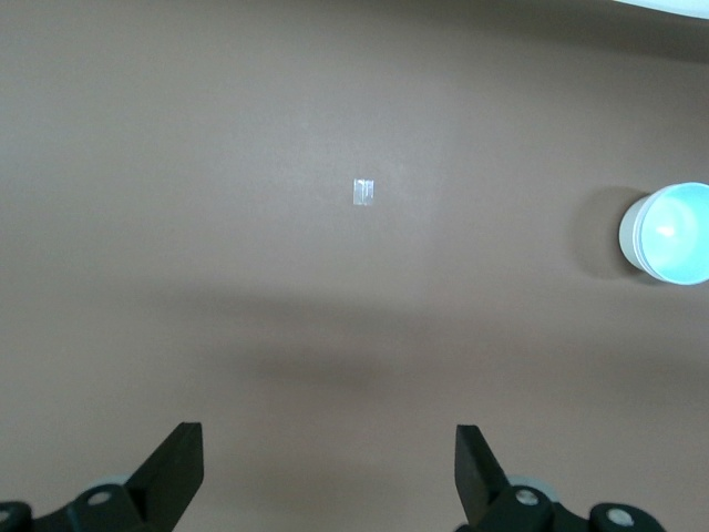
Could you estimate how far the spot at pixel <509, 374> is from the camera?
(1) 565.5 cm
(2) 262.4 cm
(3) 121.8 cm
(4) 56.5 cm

4

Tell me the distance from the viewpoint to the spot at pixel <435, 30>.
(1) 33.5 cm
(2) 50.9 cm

2

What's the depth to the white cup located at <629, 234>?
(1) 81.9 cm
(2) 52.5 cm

2

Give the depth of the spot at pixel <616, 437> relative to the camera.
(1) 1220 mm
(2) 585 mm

2

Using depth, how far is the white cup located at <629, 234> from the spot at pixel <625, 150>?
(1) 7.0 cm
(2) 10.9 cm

2

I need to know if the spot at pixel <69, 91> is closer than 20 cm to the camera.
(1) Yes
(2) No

2

